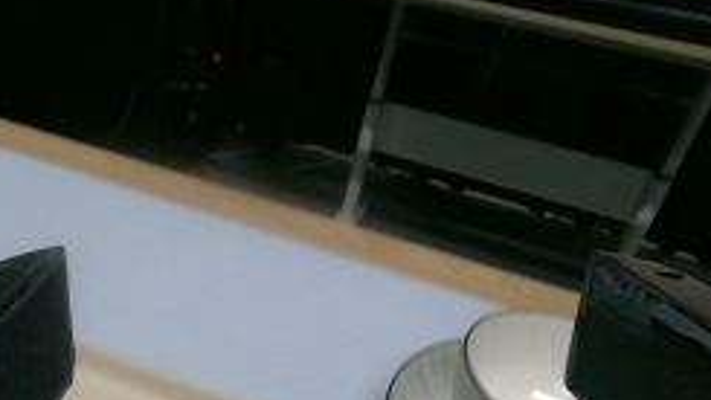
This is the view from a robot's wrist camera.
whats closer to the camera the spot at pixel 645,355 or the spot at pixel 294,166
A: the spot at pixel 645,355 B: the spot at pixel 294,166
A
please estimate depth for the spot at pixel 222,128
A: 1.5m B: 2.2m
B
Camera distance of the spot at pixel 567,82?
A: 3.4m B: 1.9m
B
I'd like to know which is nearer the camera: the spot at pixel 471,300 or the spot at pixel 192,143.
A: the spot at pixel 192,143 B: the spot at pixel 471,300
B
